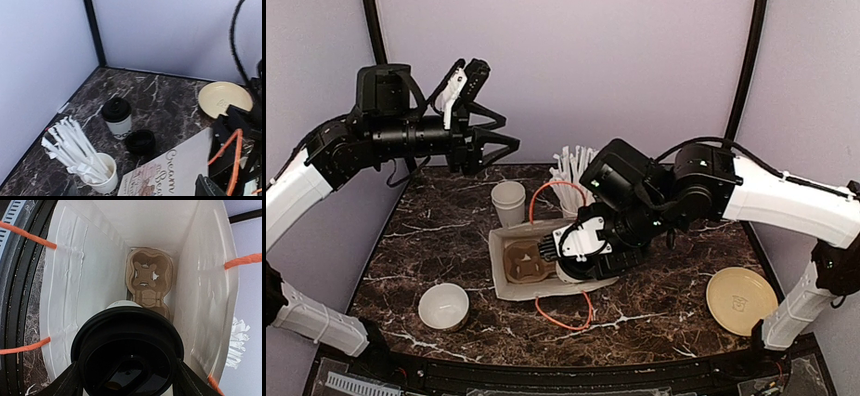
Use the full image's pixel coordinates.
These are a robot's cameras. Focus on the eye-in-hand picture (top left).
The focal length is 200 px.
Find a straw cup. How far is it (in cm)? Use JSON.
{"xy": [98, 173], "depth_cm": 36.8}
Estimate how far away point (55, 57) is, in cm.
73.0
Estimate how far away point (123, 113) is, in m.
0.545
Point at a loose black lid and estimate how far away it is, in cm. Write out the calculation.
Pixel: (140, 143)
Edges: (126, 148), (155, 138)
Size in pixels = sqrt((155 - 126)^2 + (148 - 138)^2) = 31 px
True size: about 8.8 cm
Distance = focal length * true size / size in pixels = 200 * 8.8 / 31 = 56.8 cm
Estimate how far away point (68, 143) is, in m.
0.379
